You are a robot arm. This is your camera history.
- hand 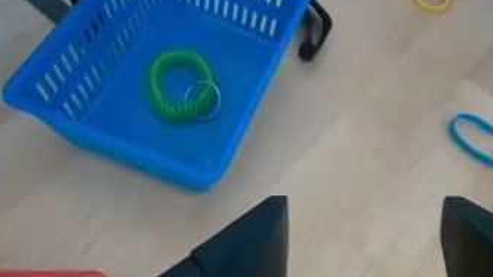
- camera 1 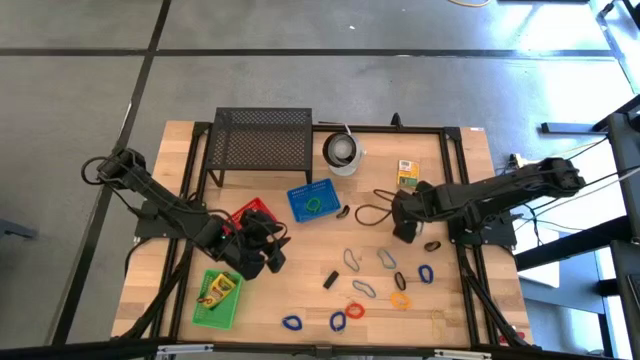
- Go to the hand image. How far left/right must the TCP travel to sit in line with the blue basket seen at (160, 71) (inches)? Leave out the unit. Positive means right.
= -4.4
